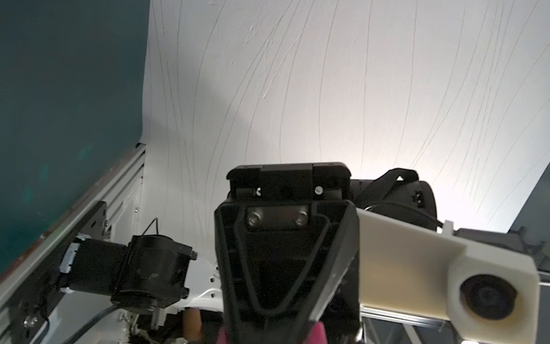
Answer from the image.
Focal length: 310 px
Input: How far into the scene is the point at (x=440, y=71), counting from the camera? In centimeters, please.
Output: 63.7 centimeters
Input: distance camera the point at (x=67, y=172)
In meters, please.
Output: 0.361 meters
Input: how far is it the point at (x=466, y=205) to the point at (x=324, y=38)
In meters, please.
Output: 0.516 meters
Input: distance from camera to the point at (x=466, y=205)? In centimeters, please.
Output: 76.1 centimeters
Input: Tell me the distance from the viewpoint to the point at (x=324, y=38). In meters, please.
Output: 0.603 meters
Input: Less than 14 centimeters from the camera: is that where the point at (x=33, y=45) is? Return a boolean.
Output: false
